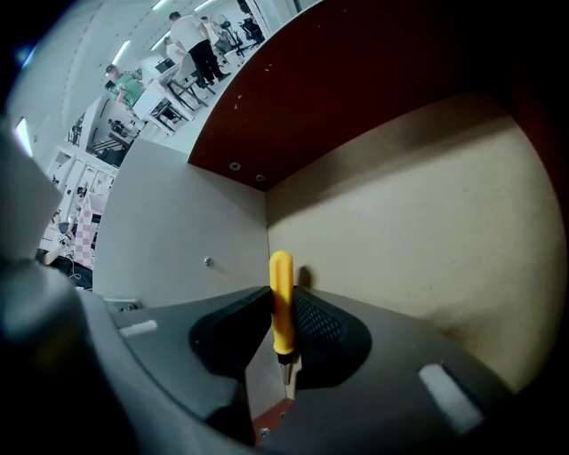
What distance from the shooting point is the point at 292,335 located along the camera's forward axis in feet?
0.318

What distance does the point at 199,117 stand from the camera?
129.6 centimetres

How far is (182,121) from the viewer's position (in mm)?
1532

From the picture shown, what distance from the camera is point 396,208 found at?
70 mm

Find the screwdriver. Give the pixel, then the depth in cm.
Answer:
(282,303), 10.0 cm

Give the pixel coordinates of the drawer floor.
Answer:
(418,223)

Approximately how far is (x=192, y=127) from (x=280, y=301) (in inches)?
81.33

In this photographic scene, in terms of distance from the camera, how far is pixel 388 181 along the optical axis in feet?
0.246

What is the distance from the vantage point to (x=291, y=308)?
10.0 cm

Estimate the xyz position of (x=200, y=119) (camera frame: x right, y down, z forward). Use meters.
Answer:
(-1.043, -1.286, 1.262)

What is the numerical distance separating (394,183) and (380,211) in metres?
0.021

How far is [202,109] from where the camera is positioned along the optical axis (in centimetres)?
136.8

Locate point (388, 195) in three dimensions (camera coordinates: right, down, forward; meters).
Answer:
(0.069, -0.017, 0.074)

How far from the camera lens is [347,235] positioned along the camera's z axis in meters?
0.092
